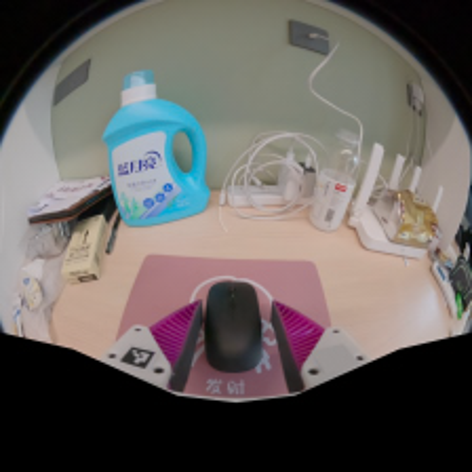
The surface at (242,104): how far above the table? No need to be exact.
approximately 20 cm
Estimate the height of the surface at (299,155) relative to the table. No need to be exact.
approximately 10 cm
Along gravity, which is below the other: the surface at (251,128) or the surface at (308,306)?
the surface at (308,306)
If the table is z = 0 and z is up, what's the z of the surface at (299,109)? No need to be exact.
approximately 20 cm
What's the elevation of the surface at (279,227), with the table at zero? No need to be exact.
approximately 0 cm
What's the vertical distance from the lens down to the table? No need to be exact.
approximately 21 cm
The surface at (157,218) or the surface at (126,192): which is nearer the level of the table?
the surface at (157,218)
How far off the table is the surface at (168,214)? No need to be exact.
approximately 2 cm
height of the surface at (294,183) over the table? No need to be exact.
approximately 6 cm
